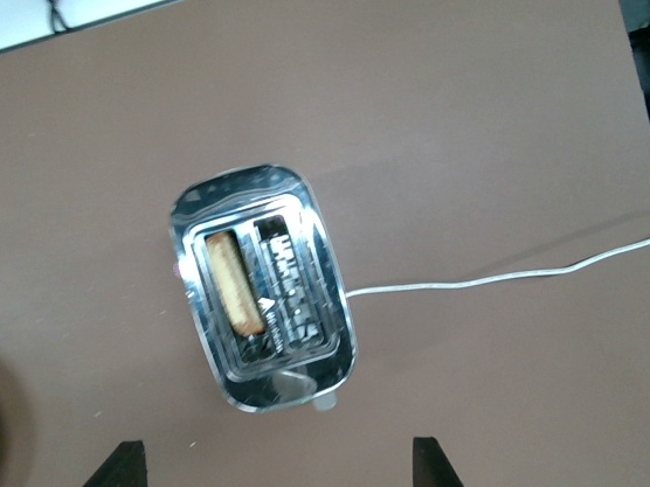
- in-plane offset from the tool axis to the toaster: 3.3 centimeters left; 2.0 centimeters up
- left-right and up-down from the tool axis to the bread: 6.4 centimeters left; 2.3 centimeters up
